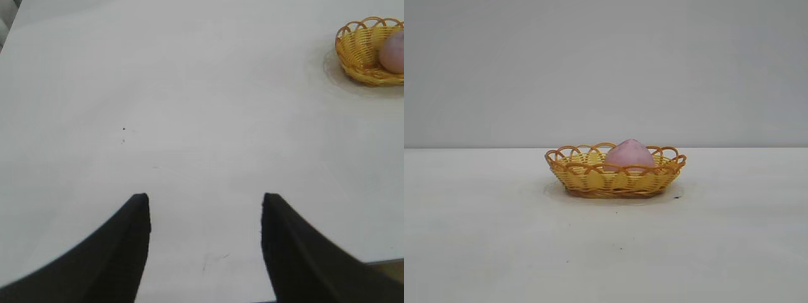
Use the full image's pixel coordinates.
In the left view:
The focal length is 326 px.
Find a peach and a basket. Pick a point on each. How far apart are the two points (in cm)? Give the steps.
Peach: pixel (394, 52), depth ≈ 43.1 cm
Basket: pixel (356, 54), depth ≈ 47.4 cm
Gap across the image ≈ 3.1 cm
Depth gap = 47.4 - 43.1 = 4.3 cm
Total distance = √(gap across the image² + depth gap²) = √(3.1² + 4.3²) = 5.3 cm
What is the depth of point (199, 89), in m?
0.475
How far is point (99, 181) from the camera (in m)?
0.389
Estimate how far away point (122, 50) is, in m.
0.534
